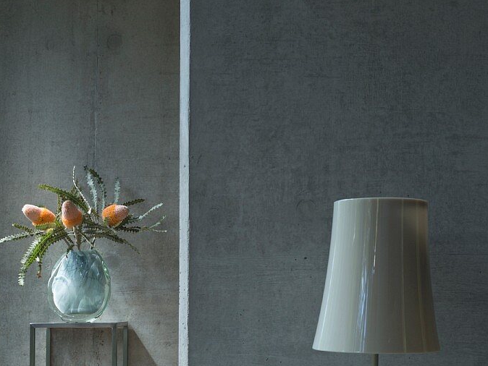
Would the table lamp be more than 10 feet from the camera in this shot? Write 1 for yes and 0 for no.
0

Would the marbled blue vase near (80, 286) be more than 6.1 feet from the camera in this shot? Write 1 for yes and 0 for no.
1

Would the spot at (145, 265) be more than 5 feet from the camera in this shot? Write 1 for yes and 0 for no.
1

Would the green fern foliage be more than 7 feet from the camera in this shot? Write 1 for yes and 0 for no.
1

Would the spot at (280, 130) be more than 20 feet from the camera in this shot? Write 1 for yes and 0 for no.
0

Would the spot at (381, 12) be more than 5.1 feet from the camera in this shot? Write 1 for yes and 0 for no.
1

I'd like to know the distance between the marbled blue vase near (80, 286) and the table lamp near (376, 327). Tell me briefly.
About 6.0 feet.

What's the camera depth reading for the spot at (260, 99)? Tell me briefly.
7.9 feet from the camera.

